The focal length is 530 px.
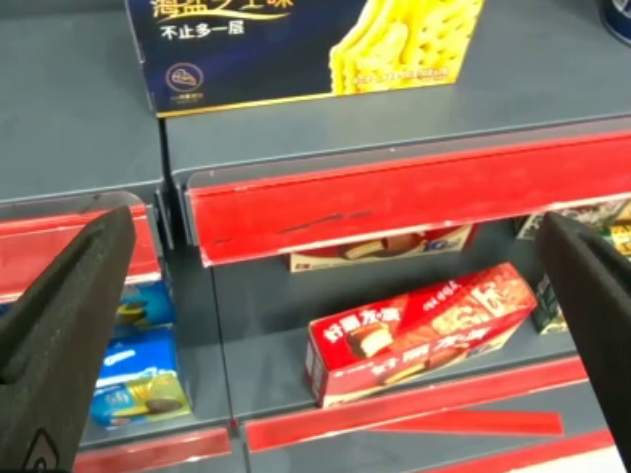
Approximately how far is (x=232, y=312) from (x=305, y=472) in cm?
34.7

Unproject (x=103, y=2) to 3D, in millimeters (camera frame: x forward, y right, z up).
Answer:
(279, -115, 127)

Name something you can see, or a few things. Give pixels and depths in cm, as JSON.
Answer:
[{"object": "red snack box", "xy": [416, 332], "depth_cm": 48.6}, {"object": "dark blue cracker box", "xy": [305, 26], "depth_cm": 21.2}]

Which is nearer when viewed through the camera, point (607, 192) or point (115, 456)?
point (607, 192)

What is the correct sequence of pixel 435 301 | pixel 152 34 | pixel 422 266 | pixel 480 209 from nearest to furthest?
pixel 152 34
pixel 480 209
pixel 435 301
pixel 422 266

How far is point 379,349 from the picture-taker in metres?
0.476

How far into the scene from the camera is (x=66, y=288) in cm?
8.9

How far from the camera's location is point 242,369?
0.560 meters

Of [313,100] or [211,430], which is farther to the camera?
[211,430]

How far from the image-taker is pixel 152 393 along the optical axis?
0.464 m

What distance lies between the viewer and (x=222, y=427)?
0.533 m

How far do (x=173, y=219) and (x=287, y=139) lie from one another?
64mm

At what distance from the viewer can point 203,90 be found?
0.745 ft

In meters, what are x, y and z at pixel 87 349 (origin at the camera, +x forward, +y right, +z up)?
(0.091, -0.040, -0.020)

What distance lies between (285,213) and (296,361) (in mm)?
368

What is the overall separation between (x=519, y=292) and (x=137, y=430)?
15.71 inches

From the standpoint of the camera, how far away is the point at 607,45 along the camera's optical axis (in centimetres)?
28.2

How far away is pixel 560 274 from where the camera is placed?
112mm
